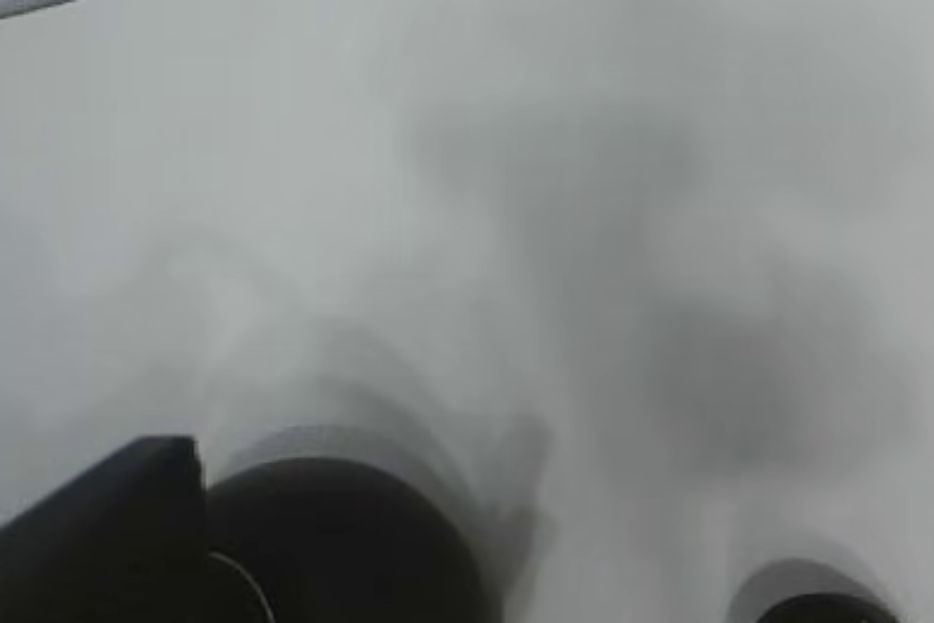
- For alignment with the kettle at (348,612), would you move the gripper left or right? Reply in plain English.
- Should be left.
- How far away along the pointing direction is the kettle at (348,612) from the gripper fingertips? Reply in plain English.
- About 159mm.
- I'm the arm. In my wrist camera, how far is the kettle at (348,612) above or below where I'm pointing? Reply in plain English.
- Moving 146mm down aligns it.
